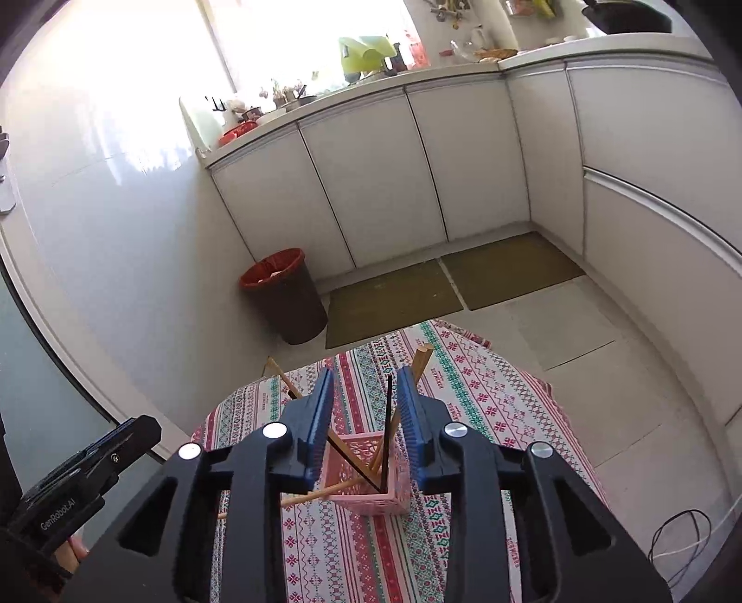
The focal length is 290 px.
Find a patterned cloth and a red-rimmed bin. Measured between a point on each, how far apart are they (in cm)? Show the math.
Patterned cloth: pixel (480, 380), depth ≈ 40.4 cm
Red-rimmed bin: pixel (279, 285), depth ≈ 91.2 cm
Gap across the image ≈ 49.5 cm
Depth gap = 91.2 - 40.4 = 50.8 cm
Total distance = sqrt(gap across the image^2 + depth gap^2) = sqrt(49.5^2 + 50.8^2) = 70.9 cm
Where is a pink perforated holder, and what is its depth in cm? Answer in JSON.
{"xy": [359, 499], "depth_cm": 22.4}
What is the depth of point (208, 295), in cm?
80.1
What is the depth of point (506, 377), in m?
0.385
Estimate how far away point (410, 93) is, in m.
0.792
